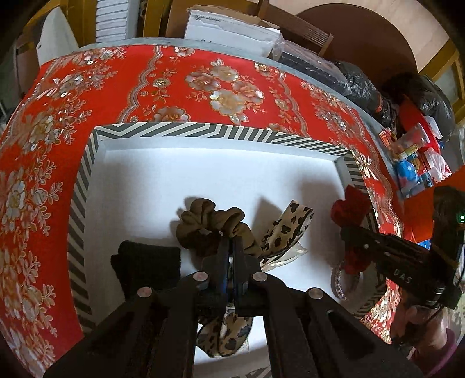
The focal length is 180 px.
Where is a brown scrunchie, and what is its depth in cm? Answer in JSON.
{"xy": [202, 215], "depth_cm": 13.6}
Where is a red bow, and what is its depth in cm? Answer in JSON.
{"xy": [349, 211], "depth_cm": 18.3}
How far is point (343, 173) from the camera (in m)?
0.243
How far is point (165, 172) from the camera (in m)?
0.157
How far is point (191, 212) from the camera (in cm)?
14.0
